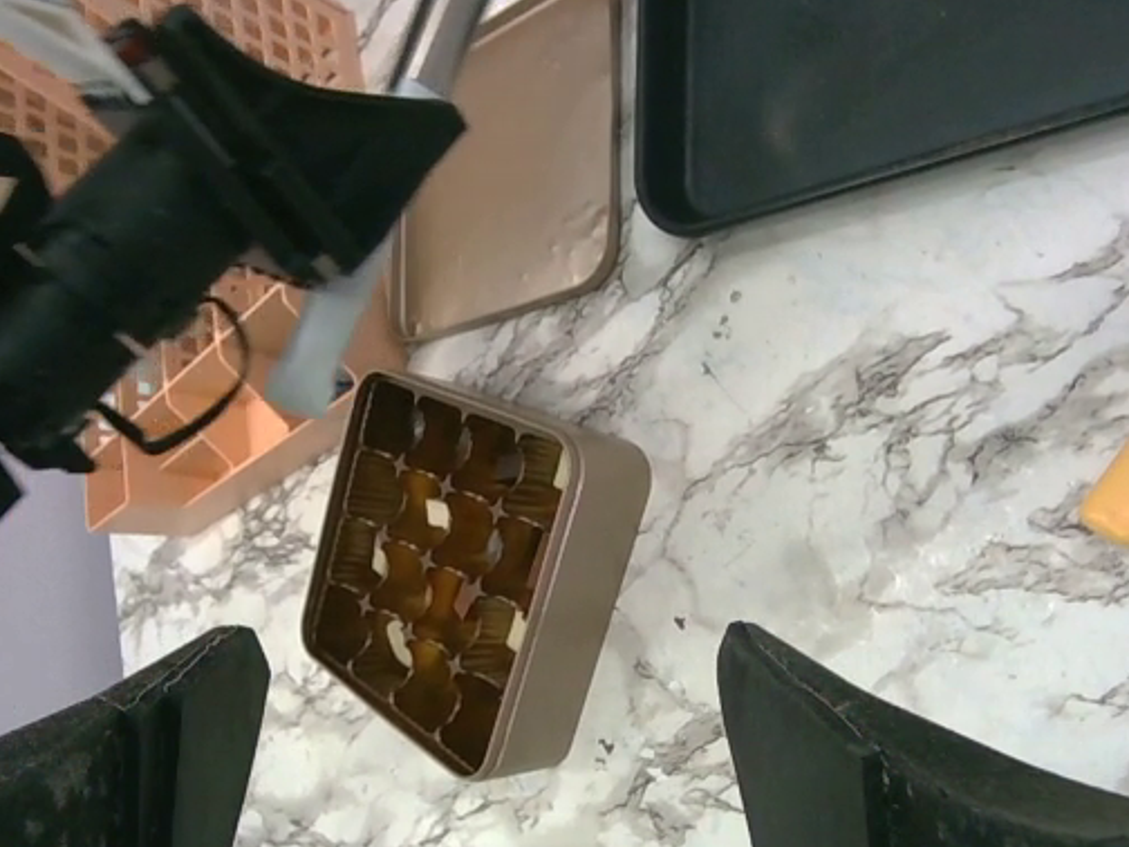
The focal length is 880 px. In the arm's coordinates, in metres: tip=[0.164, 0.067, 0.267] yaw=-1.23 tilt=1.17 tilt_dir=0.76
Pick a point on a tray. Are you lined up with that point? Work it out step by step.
Tray: pixel (776, 99)
Where the gripper would land if lowered vertically: (986, 639)
Gap right in the image ≈ -0.067 m
Gap up in the image ≈ 0.249 m
Image right, in the arm's axes = (cos(yaw), sin(yaw)) = (cos(-1.23), sin(-1.23)) = (0.334, -0.942)
Image up, in the arm's axes = (-sin(yaw), cos(yaw)) = (0.942, 0.334)
Move = gap right × image right + gap up × image up = -0.067 × (0.334, -0.942) + 0.249 × (0.942, 0.334) = (0.212, 0.146) m
Target = tip + move = (0.164, 0.067) + (0.212, 0.146) = (0.376, 0.213) m
Distance to move = √(0.212² + 0.146²) = 0.257 m
Lined up (within 0.02 m)? 0.257 ≥ 0.02, so no
